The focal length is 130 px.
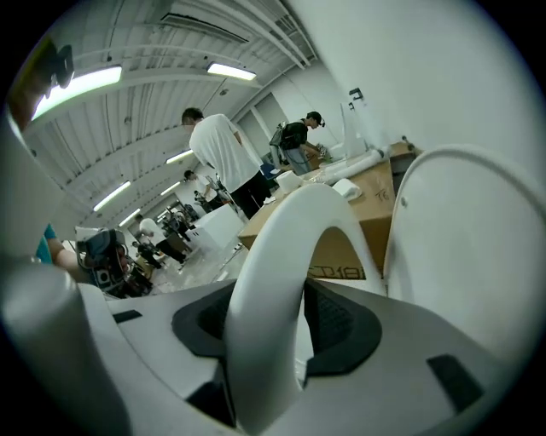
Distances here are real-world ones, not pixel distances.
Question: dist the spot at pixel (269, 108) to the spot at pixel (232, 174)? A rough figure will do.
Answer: 3.7 m

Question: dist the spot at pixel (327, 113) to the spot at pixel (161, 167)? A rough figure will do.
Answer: 5.5 m

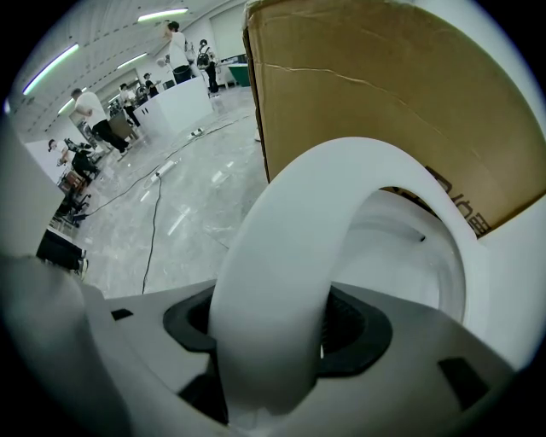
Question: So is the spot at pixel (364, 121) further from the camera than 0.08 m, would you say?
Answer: Yes

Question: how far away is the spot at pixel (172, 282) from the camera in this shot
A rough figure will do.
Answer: 0.5 m

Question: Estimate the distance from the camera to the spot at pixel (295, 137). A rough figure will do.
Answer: 0.2 m

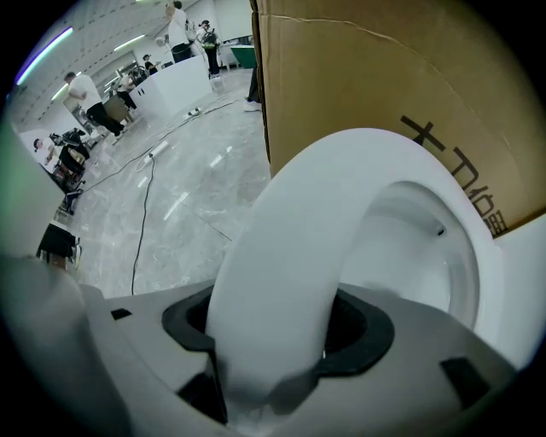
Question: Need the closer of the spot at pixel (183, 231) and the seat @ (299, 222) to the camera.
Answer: The seat @ (299, 222)

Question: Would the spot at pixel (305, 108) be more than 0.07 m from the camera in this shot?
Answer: Yes

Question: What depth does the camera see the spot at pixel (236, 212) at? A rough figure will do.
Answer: 0.6 m

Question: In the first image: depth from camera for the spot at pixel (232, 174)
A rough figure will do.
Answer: 1.0 m

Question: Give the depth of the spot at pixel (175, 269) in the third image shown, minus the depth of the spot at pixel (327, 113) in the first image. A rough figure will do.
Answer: -2.2 m

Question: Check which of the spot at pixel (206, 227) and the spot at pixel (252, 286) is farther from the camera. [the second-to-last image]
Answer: The spot at pixel (206, 227)

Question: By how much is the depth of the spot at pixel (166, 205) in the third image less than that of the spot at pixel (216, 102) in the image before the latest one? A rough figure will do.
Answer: 1.2 m

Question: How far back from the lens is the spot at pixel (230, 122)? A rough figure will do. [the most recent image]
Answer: 0.9 m

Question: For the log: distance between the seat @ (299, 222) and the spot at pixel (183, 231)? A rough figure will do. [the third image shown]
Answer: 0.6 m

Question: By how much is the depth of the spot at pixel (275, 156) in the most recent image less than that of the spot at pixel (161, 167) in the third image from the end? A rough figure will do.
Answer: 3.2 m

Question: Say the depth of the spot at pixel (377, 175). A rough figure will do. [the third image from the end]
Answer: 0.4 m

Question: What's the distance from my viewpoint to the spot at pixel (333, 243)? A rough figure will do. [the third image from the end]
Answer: 0.3 m

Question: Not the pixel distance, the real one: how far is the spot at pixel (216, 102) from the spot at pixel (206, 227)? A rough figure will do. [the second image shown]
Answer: 2.5 m

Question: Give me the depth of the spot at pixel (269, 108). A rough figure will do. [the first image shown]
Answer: 3.3 m

